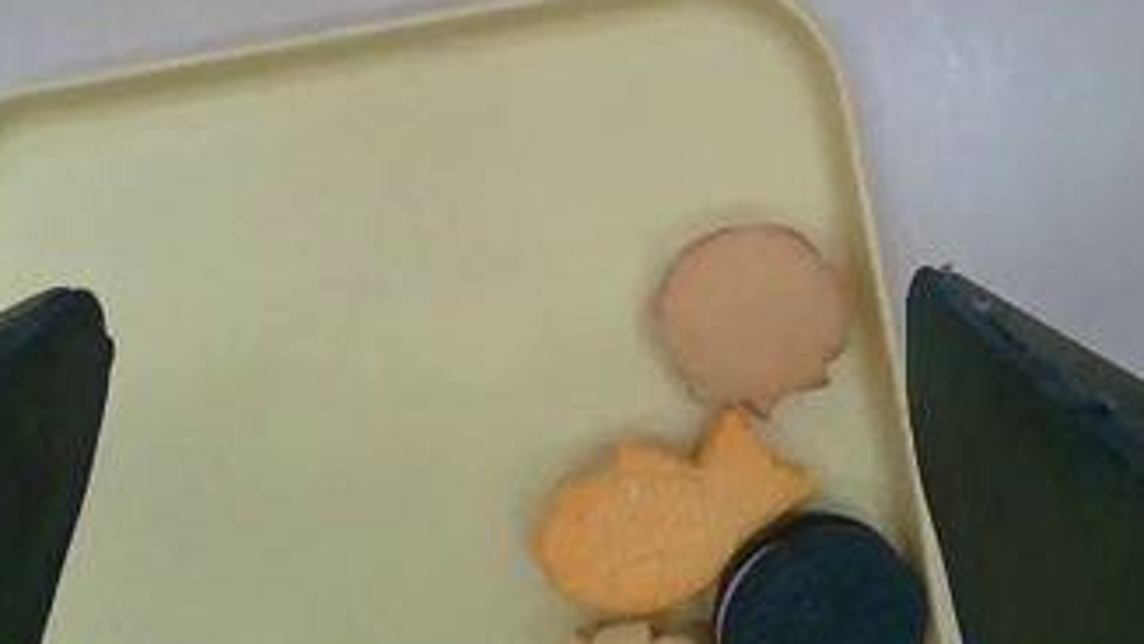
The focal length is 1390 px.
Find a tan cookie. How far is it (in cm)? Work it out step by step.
Pixel: (746, 306)
Opposite edges: (670, 360), (834, 273)
Apparent size = √((834 − 670)² + (360 − 273)²) = 186 px
Physical size ≈ 4.1 cm
Depth = focal length × physical size / apparent size = 1390 × 4.1 / 186 = 30.6 cm
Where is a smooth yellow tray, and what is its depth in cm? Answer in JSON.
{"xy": [376, 253], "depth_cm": 32.3}
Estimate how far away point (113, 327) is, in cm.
32.3
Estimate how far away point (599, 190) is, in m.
0.323
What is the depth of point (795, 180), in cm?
32.2
